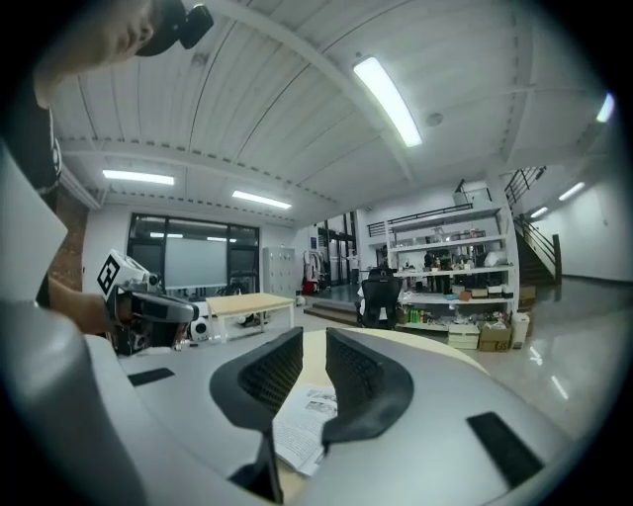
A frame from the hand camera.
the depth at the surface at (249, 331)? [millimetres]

Around 2580 millimetres

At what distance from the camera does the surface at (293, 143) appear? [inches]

Around 70.6 inches

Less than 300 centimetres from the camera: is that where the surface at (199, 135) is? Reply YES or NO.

YES

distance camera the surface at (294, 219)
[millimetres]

Around 5082 millimetres

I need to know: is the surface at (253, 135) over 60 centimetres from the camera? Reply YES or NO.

YES

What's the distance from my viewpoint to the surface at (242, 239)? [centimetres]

Around 433.3 centimetres

